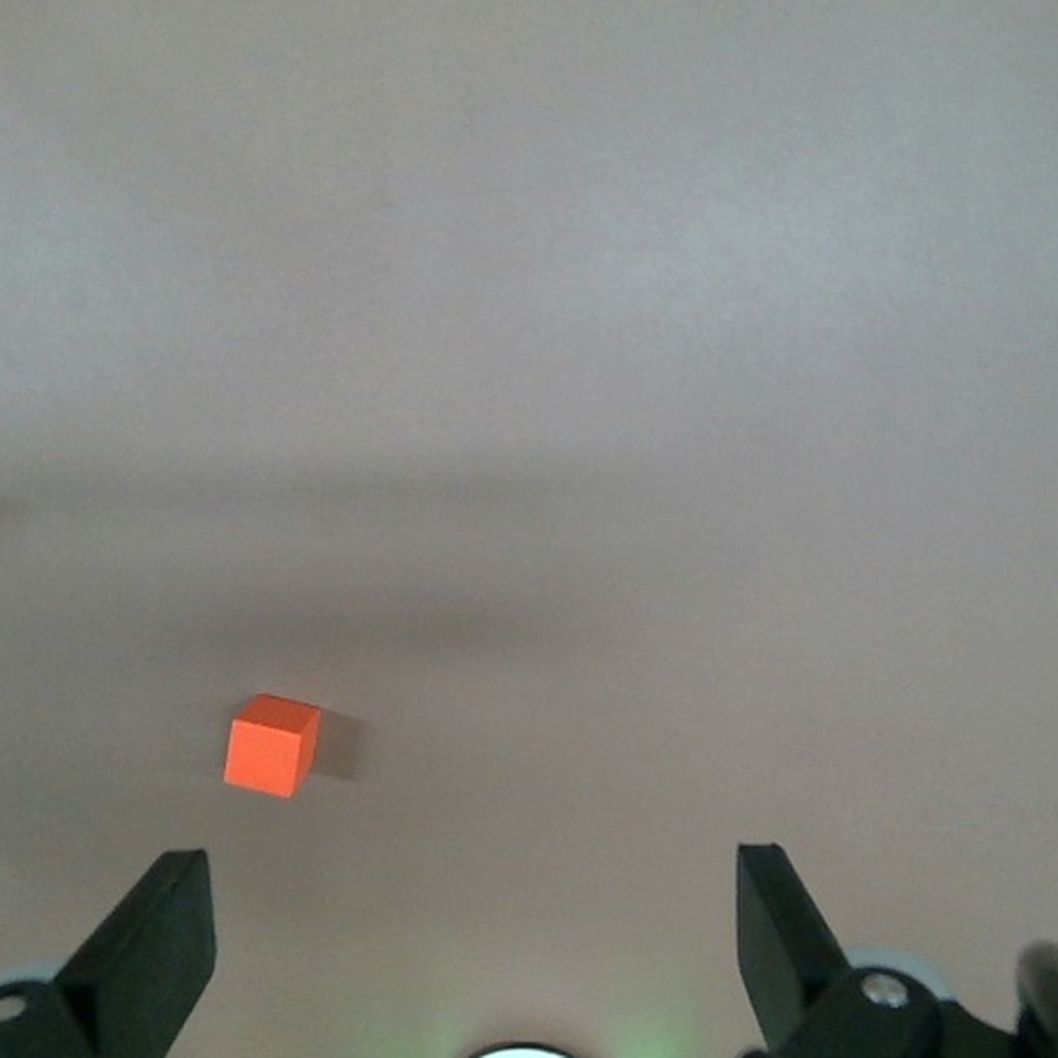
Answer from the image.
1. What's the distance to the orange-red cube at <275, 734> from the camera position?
Looks like 24.2 in.
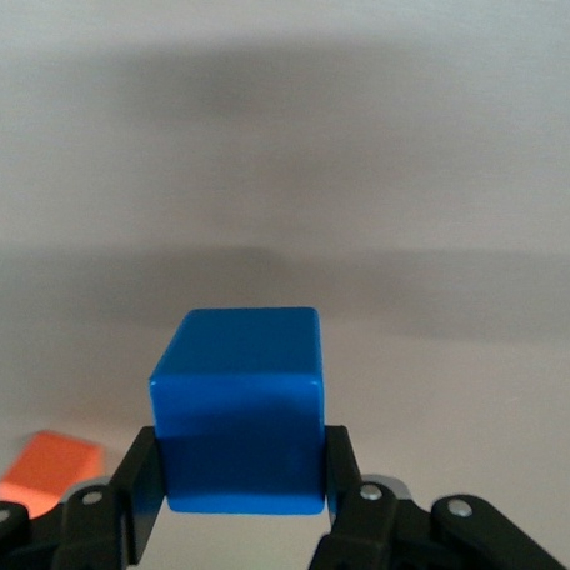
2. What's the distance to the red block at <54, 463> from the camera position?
Looks like 13.3 in.
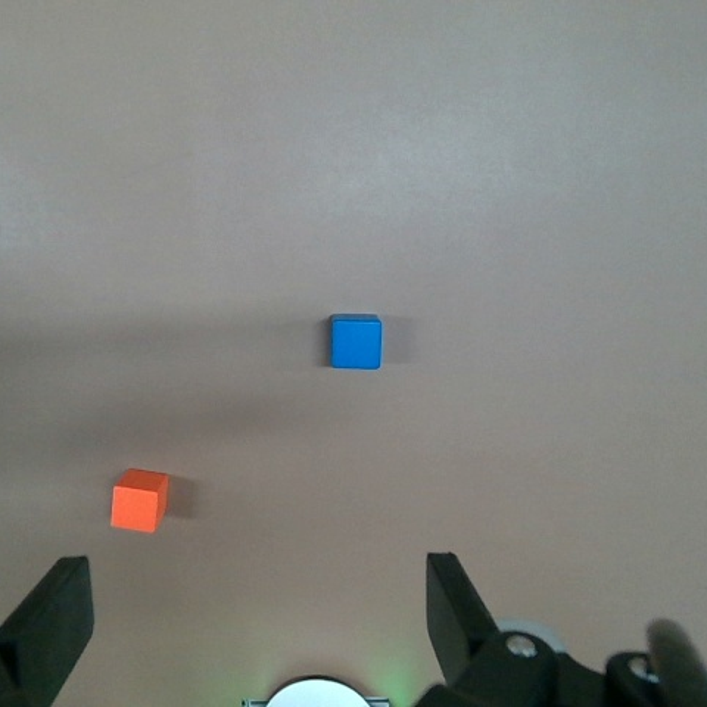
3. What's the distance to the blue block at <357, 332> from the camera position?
Looks like 22.6 in.
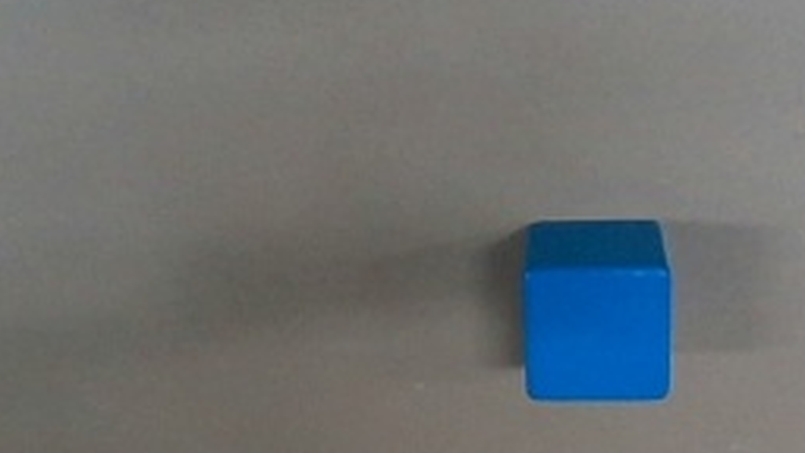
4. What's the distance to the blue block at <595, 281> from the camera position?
Looks like 16.1 in.
